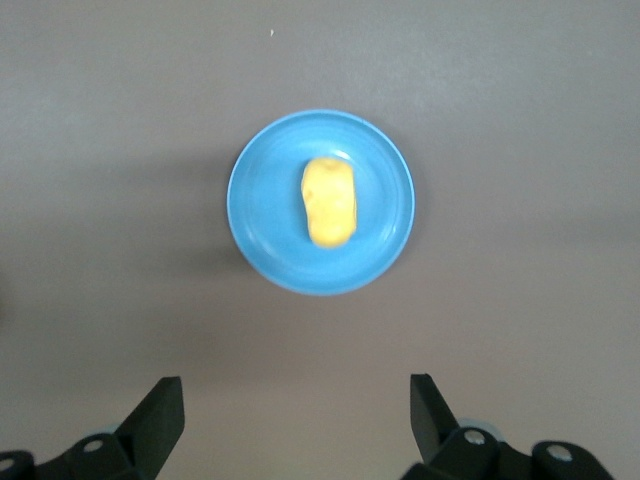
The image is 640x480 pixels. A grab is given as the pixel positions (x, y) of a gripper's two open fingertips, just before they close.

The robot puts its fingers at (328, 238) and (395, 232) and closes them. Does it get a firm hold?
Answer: No

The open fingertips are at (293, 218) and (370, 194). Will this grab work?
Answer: Yes

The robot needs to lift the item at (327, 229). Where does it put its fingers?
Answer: [[295, 202], [364, 196]]

